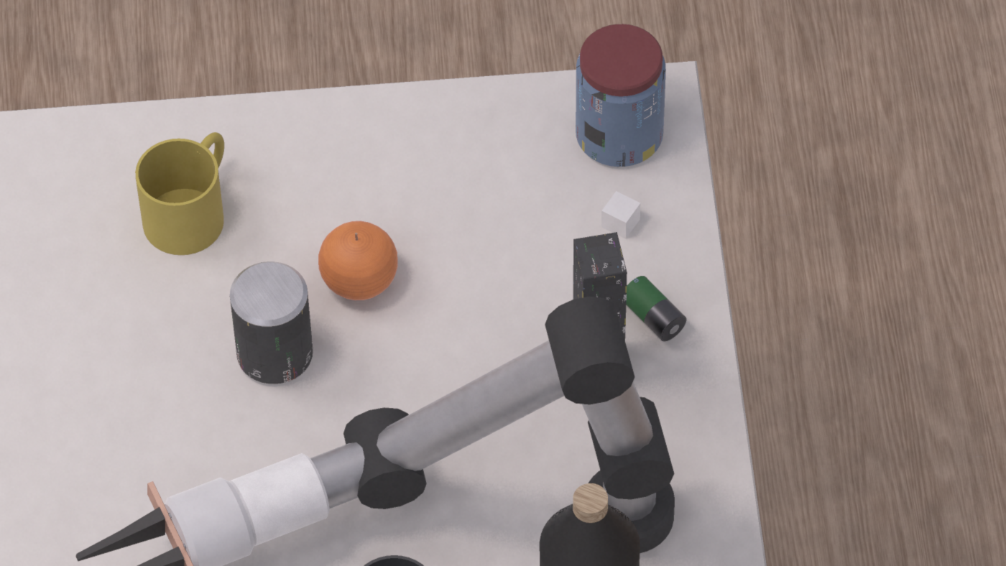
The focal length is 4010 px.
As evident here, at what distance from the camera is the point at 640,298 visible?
12.746ft

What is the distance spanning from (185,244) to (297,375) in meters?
0.186

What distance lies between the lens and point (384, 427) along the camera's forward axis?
3724mm

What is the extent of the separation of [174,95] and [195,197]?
1.037 m

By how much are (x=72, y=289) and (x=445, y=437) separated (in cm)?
48.7

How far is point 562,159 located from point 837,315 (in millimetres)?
883

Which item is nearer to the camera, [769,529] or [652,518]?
[652,518]

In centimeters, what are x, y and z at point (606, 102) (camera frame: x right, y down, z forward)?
(10.1, -17.7, 391.9)

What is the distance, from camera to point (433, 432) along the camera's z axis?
3.653 meters

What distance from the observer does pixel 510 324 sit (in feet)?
12.816

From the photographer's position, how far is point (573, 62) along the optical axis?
5034mm

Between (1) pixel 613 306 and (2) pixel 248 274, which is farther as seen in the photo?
(2) pixel 248 274

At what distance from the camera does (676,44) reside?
5049 millimetres

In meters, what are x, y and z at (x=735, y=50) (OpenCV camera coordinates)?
(0.292, -0.292, 5.042)

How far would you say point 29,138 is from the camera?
4.039 m

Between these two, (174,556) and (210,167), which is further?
(210,167)

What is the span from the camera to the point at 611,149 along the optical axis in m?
3.981
